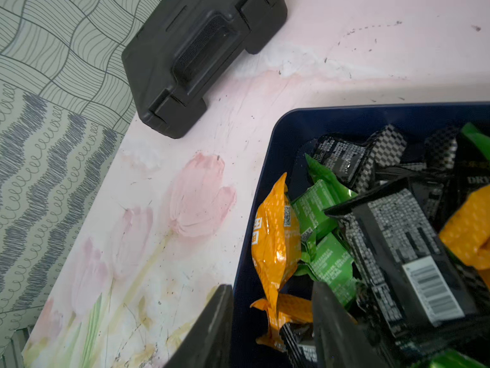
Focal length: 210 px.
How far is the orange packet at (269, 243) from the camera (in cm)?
15.4
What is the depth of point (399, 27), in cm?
21.1
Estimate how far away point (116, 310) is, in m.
0.290
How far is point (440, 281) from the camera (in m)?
0.106
